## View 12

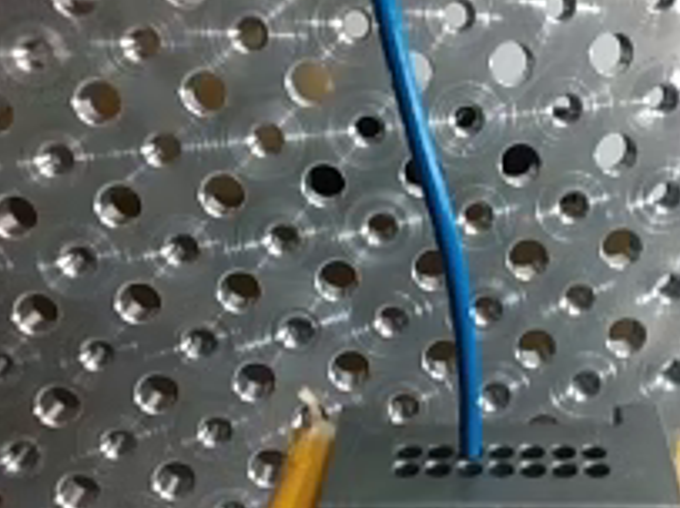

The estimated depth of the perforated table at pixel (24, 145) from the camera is 20.7 cm.
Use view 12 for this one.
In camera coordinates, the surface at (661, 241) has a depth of 20.7 cm.
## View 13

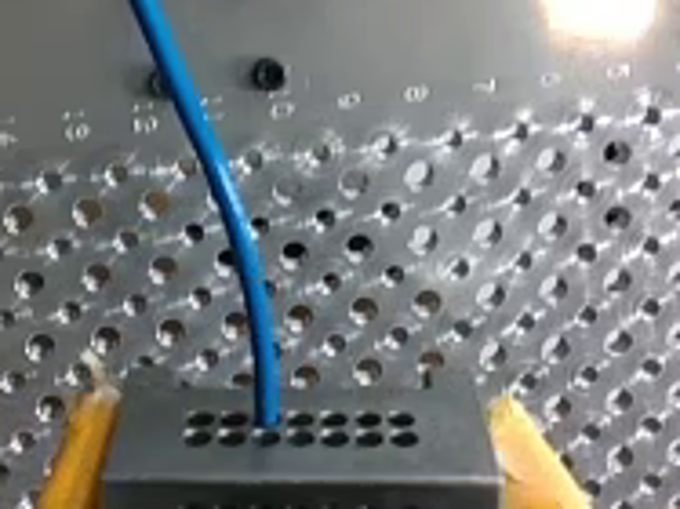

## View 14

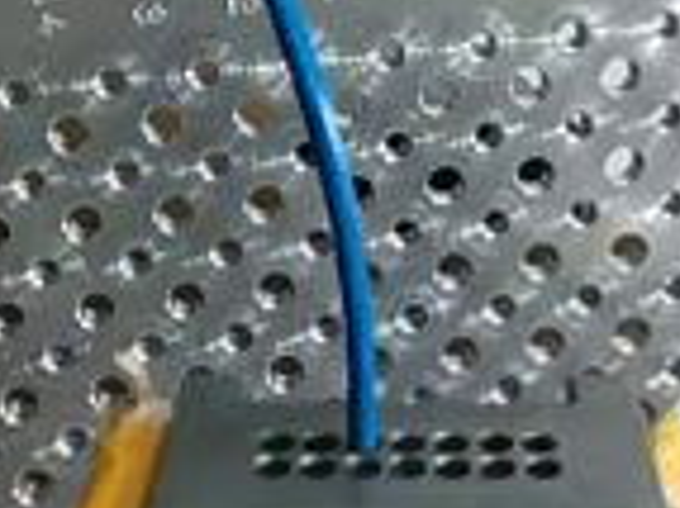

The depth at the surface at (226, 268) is 31.7 cm.
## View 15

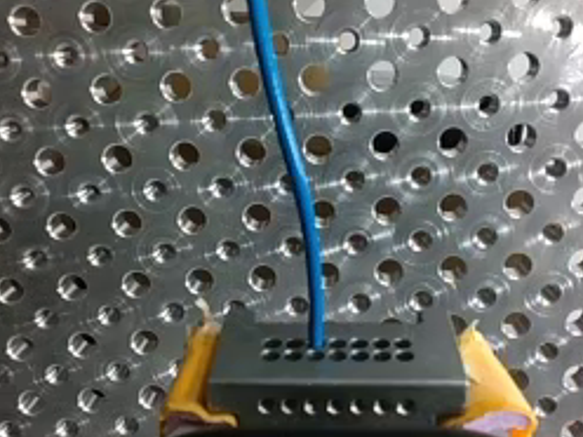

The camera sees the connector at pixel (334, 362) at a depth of 11.5 cm.
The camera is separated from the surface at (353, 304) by 22.6 cm.
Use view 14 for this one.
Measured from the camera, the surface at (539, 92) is 31.3 cm away.
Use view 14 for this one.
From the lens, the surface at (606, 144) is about 31.4 cm away.
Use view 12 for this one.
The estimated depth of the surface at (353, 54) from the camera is 20.0 cm.
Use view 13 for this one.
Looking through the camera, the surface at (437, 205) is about 33.4 cm away.
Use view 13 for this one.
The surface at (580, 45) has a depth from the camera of 32.7 cm.
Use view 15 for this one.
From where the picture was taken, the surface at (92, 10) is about 20.7 cm away.
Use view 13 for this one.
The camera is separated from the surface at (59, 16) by 30.6 cm.
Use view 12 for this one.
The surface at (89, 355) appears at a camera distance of 21.6 cm.
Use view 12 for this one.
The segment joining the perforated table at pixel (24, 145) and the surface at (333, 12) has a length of 6.4 cm.
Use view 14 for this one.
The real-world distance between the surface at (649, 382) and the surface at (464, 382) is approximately 4.4 cm.
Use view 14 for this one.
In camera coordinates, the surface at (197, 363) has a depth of 32.3 cm.
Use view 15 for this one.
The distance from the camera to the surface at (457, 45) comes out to 20.2 cm.
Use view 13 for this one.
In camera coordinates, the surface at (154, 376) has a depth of 33.6 cm.
